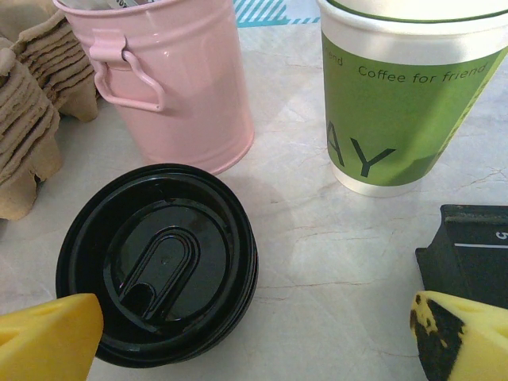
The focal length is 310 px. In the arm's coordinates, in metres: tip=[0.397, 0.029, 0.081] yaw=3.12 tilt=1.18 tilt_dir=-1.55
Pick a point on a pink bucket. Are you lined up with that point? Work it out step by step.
Pink bucket: at (164, 57)
Where the gripper would land if it went straight down: (269, 364)
Offset right in the picture ≈ -0.042 m
Offset up in the picture ≈ 0.116 m
Picture right, in the arm's axes = (cos(yaw), sin(yaw)) = (cos(3.12), sin(3.12)) = (-1.000, 0.022)
Picture up, in the arm's axes = (-sin(yaw), cos(yaw)) = (-0.022, -1.000)
Move = offset right × picture right + offset up × picture up = -0.042 × (-1.000, 0.022) + 0.116 × (-0.022, -1.000) = (0.039, -0.117) m
Goal = tip + move = (0.397, 0.029) + (0.039, -0.117) = (0.436, -0.088) m
Length of the move = √(0.039² + (-0.117)²) = 0.123 m
Lined up (within 0.02 m)? 0.123 ≥ 0.02, so no
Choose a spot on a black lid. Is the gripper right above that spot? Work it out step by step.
Black lid: at (161, 245)
Where the gripper would land if it went straight down: (269, 364)
Offset right in the picture ≈ -0.051 m
Offset up in the picture ≈ 0.049 m
Picture right, in the arm's axes = (cos(yaw), sin(yaw)) = (cos(3.12), sin(3.12)) = (-1.000, 0.022)
Picture up, in the arm's axes = (-sin(yaw), cos(yaw)) = (-0.022, -1.000)
Move = offset right × picture right + offset up × picture up = -0.051 × (-1.000, 0.022) + 0.049 × (-0.022, -1.000) = (0.050, -0.050) m
Goal = tip + move = (0.397, 0.029) + (0.050, -0.050) = (0.447, -0.021) m
Length of the move = √(0.050² + (-0.050)²) = 0.071 m
Lined up (within 0.02 m)? 0.071 ≥ 0.02, so no
